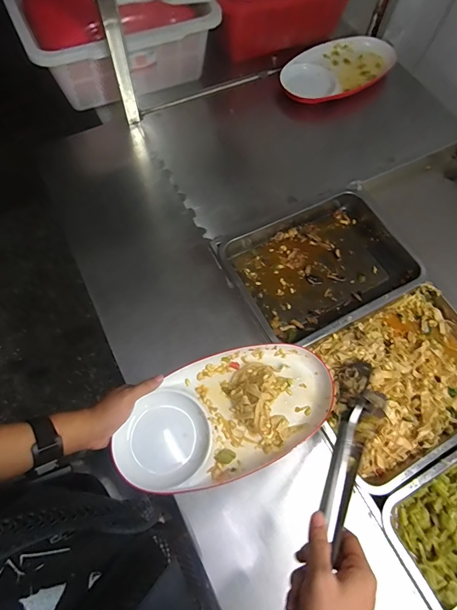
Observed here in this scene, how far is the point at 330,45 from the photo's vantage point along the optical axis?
99.5 cm

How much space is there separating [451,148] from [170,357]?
879 millimetres

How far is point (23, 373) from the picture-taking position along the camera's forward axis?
1371mm

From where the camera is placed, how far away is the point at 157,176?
2.584ft

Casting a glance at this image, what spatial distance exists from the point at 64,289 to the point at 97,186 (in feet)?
2.869

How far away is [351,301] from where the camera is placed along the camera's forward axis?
2.362 feet

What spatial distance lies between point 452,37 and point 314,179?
3.377ft

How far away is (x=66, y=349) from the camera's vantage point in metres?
1.398

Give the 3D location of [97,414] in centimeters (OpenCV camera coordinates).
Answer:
(-18.2, 15.1, 49.0)

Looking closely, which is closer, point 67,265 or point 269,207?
point 269,207

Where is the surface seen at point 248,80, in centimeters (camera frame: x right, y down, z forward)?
(5.3, -60.2, 95.0)

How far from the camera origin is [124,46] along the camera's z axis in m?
0.756

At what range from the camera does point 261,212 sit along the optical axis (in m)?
0.772

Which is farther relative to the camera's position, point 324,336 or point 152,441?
point 324,336

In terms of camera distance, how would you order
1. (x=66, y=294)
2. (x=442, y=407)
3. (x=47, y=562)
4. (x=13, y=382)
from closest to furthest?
(x=47, y=562), (x=442, y=407), (x=13, y=382), (x=66, y=294)

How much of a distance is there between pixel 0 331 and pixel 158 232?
1076 mm

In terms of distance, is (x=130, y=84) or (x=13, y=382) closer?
(x=130, y=84)

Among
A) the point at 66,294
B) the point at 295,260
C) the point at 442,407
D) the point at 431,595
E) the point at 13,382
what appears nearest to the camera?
the point at 431,595

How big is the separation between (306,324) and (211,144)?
0.531 m

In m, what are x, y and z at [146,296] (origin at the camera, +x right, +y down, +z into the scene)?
(-0.155, -0.015, 0.667)

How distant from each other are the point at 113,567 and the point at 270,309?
477 millimetres

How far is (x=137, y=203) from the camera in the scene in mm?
751

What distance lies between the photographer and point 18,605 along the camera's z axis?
266 mm
